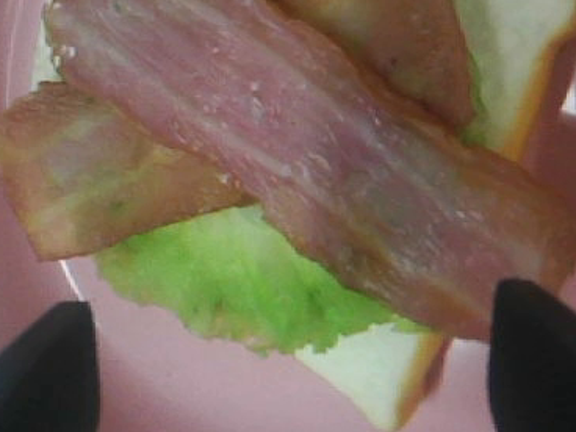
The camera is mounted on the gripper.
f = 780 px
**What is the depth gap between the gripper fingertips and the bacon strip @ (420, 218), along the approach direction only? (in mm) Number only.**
36

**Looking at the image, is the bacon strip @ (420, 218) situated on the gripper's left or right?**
right

